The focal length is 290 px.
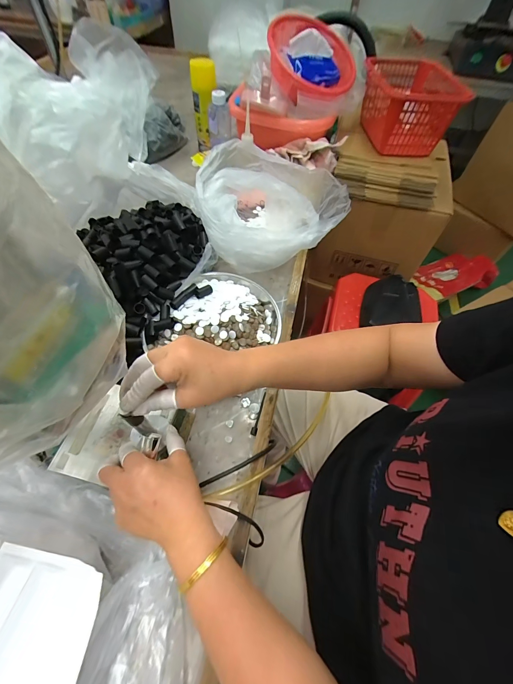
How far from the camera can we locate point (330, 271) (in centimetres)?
98.8

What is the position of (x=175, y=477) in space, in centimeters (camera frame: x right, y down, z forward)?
(-8.4, 14.0, 29.7)

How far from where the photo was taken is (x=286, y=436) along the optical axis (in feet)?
1.841

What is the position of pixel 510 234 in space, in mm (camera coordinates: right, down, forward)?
(1145, -483, 1296)

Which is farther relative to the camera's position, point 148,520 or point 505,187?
point 505,187

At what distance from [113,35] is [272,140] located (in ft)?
1.464

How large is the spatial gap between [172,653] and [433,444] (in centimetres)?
33.5

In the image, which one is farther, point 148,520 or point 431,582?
point 148,520

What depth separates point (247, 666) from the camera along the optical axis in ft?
0.724

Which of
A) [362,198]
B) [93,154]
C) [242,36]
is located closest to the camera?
[93,154]

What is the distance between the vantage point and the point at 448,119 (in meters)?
0.676

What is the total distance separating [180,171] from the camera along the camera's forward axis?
2.635ft

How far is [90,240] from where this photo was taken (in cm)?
53.9

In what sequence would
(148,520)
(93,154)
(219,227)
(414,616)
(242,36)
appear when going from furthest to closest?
(242,36) → (219,227) → (93,154) → (148,520) → (414,616)

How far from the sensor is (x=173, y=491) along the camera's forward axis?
286mm

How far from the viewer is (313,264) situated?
976 millimetres

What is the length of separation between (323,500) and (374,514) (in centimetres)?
13.1

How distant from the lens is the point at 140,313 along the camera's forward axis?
471mm

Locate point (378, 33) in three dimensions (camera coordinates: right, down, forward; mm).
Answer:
(512, -1292, 1208)

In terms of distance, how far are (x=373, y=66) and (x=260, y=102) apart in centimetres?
31.0

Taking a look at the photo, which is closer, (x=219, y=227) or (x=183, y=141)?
(x=219, y=227)

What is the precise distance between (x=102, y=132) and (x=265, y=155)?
0.899 feet

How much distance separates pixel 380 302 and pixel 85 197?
66.4cm
